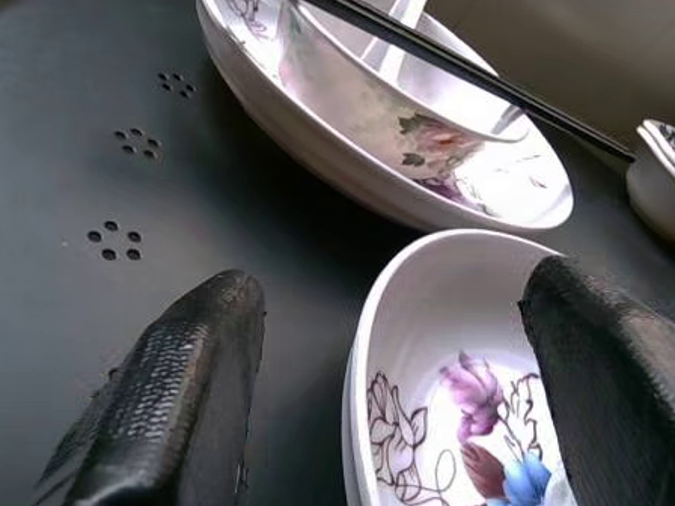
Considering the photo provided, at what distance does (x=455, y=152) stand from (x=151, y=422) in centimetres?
21.3

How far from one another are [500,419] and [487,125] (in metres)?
0.161

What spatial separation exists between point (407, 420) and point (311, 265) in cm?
7.2

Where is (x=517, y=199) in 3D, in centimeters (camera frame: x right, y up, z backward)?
(9.6, 2.9, -32.4)

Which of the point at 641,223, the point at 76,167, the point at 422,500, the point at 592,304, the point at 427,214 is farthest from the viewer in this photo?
the point at 641,223

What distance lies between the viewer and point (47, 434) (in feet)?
0.441

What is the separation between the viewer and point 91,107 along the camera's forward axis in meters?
0.229

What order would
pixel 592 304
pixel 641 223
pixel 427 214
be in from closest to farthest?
1. pixel 592 304
2. pixel 427 214
3. pixel 641 223

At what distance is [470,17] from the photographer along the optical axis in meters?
0.535

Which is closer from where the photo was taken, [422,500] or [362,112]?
[422,500]

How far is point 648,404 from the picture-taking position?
0.063 metres

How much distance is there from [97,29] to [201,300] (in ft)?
0.768

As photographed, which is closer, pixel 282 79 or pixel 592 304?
pixel 592 304

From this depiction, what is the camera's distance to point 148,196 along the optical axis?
209 mm

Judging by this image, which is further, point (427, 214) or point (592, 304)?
point (427, 214)

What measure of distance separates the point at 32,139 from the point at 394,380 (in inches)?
5.61

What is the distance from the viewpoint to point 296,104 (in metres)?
0.226

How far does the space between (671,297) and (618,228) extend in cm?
6.9

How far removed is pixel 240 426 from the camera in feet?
0.270

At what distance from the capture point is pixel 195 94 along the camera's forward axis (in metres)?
0.272

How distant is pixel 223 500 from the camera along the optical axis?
0.236 ft

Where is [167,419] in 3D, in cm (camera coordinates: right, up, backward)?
(-1.7, -1.7, -6.0)

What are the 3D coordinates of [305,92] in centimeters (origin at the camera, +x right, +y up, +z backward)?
(-1.4, 6.7, -24.9)
